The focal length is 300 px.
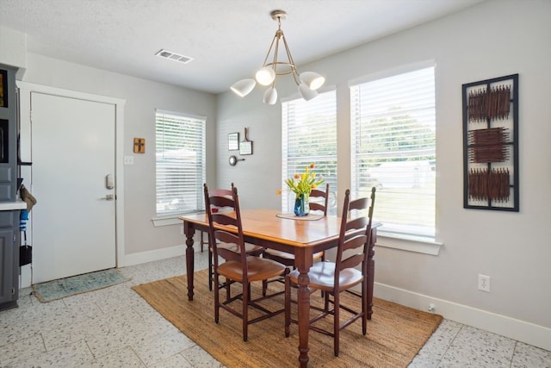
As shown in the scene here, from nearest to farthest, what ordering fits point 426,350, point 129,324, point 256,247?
point 426,350 → point 129,324 → point 256,247

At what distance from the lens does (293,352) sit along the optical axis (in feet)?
6.47

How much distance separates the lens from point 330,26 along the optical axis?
8.55ft

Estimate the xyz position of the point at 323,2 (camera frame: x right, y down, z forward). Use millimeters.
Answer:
(361, -1373, 2248)

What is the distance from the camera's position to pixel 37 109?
320 centimetres

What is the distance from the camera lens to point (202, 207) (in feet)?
15.6

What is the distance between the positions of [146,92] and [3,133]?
176 centimetres

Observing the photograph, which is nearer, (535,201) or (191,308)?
(535,201)

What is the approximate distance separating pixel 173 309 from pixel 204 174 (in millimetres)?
2515

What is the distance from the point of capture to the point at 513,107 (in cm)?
212

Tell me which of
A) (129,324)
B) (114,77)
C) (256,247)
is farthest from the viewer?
(114,77)

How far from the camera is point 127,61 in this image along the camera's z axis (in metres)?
3.40

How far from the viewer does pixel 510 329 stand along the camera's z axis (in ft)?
7.07

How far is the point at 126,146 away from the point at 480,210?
392 cm

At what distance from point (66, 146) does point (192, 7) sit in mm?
2254

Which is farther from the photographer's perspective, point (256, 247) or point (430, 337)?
point (256, 247)

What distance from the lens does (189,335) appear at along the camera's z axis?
219 cm

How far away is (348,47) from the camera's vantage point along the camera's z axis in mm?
3041

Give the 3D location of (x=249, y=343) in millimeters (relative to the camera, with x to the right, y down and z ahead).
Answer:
(-183, 1110, 2074)

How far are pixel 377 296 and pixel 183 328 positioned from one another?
1780mm

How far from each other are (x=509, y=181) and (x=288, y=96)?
239 centimetres

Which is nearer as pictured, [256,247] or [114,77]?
[256,247]

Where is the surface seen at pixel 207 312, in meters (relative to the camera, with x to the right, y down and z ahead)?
(-0.58, 1.10, 2.55)
